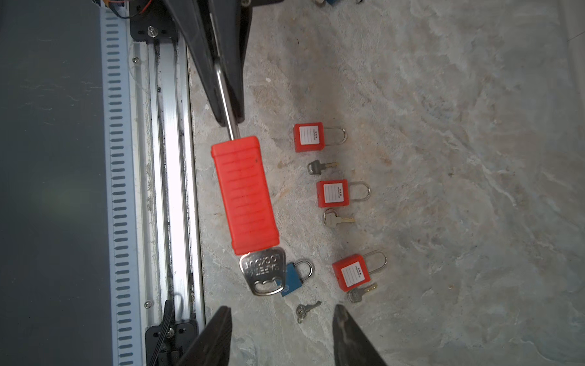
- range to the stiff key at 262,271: 10.2cm
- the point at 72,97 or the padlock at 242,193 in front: the padlock at 242,193
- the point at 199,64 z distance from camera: 9.6cm
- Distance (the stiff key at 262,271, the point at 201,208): 26.7cm
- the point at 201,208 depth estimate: 33.4cm
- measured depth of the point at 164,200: 32.6cm
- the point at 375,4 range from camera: 42.5cm
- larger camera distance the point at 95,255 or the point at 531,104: the point at 531,104
